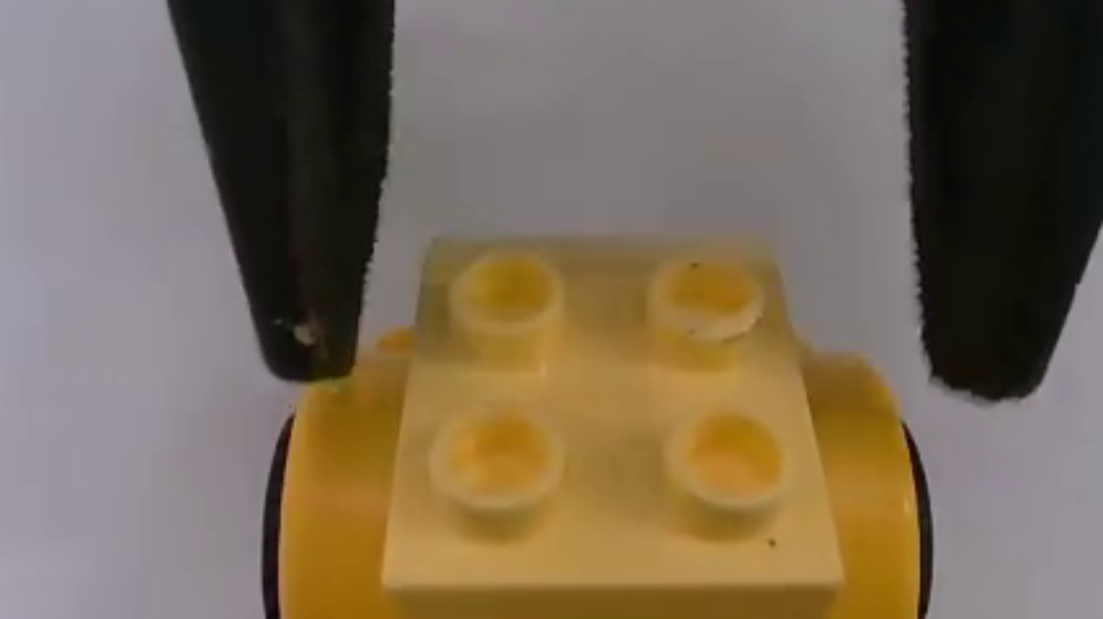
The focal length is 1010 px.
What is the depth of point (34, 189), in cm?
15.2
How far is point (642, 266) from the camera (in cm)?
9.0
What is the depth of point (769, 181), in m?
0.161
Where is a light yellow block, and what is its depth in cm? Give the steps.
Location: (612, 532)
Opposite edges: (395, 471), (820, 471)
Span in the image = 820 − 395 = 425 px
Real span ≈ 3.3 cm
Distance = focal length × real span / span in the image = 1010 × 3.3 / 425 = 7.8 cm
